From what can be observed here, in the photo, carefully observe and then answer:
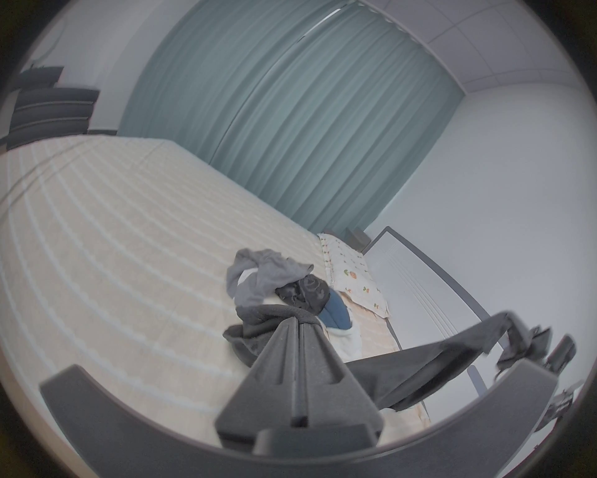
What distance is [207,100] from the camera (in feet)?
3.685

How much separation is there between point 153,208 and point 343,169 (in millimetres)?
1460

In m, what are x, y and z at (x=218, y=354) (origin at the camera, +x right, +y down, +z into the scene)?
(-0.159, 0.232, 0.258)

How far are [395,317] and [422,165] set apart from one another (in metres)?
1.469

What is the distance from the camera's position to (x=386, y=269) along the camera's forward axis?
3.485 feet

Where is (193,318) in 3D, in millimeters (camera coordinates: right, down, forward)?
(-221, 171, 285)

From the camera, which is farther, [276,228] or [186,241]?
[276,228]

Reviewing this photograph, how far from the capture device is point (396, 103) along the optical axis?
1114 millimetres

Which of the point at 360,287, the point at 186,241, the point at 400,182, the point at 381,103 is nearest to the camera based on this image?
the point at 186,241

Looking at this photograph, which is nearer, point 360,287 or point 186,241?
point 186,241

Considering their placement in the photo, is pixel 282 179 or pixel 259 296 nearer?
pixel 259 296

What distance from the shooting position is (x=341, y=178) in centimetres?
145.4

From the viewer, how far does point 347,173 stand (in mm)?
1428

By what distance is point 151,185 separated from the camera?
0.492 m

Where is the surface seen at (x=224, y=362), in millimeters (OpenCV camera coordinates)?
(-145, 245, 254)

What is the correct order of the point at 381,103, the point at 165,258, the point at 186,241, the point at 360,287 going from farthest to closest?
the point at 381,103
the point at 360,287
the point at 186,241
the point at 165,258

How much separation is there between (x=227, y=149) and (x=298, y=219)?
97.7 cm

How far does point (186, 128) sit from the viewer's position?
1.230 metres

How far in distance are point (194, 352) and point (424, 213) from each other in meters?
1.468

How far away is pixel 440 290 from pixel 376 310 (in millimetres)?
365

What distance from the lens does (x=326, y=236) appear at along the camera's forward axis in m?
1.294

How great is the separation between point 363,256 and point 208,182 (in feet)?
4.199

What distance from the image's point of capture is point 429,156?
4.057 ft
